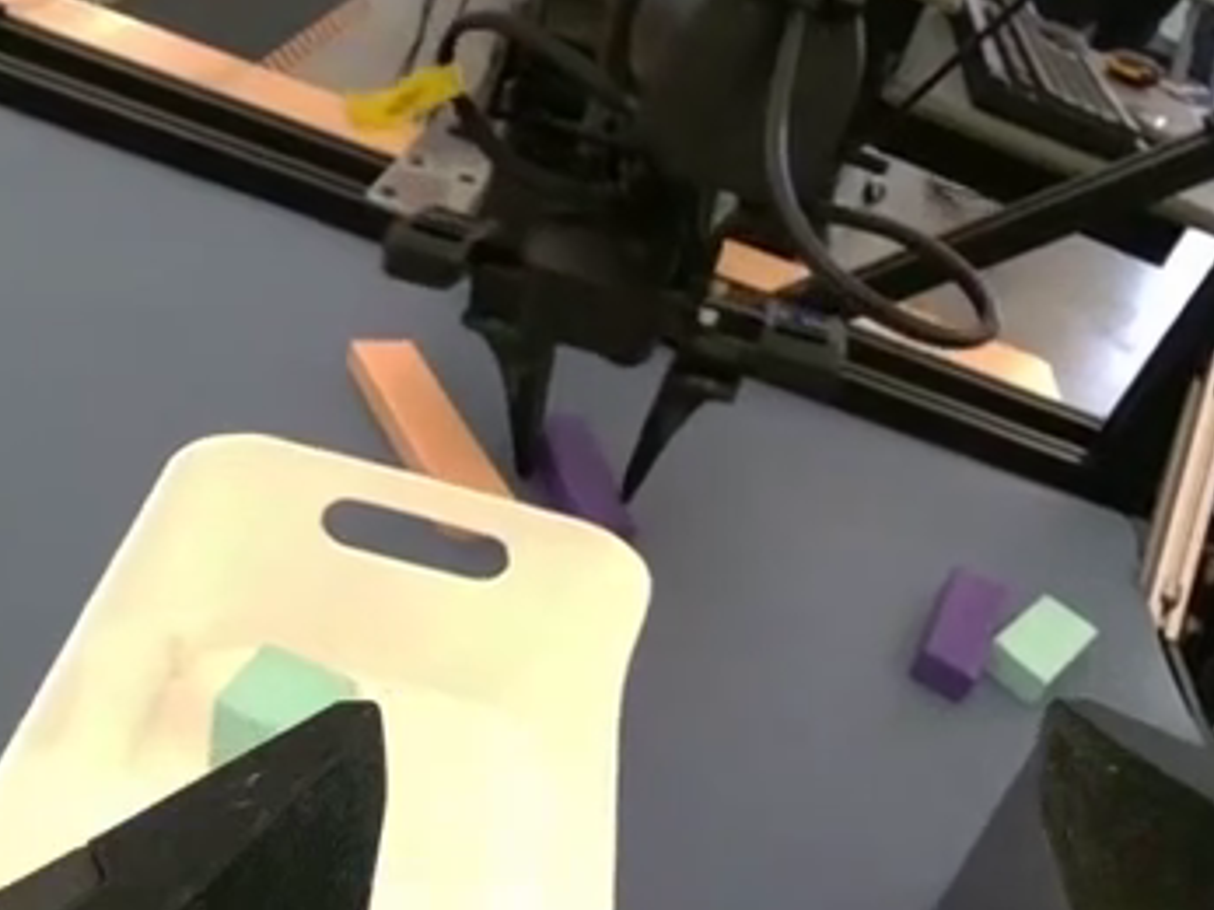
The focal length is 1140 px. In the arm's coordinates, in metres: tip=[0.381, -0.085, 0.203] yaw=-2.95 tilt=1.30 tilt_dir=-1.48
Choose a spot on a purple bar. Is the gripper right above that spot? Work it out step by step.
Purple bar: pixel (586, 474)
Going straight down, the gripper lands: below the image
Error right in the image ~ 0.037 m
Error up in the image ~ 0.339 m
Image right, in the arm's axes = (cos(yaw), sin(yaw)) = (cos(-2.95), sin(-2.95)) = (-0.982, -0.190)
Image up, in the arm's axes = (-sin(yaw), cos(yaw)) = (0.190, -0.982)
Move = error right * image right + error up * image up = 0.037 * (-0.982, -0.190) + 0.339 * (0.190, -0.982) = (0.028, -0.340) m
Goal = tip + move = (0.381, -0.085) + (0.028, -0.340) = (0.409, -0.425) m
Length of the move = sqrt(0.028**2 + (-0.340)**2) = 0.341 m
Lined up (within 0.02 m)? 0.341 >= 0.02, so no
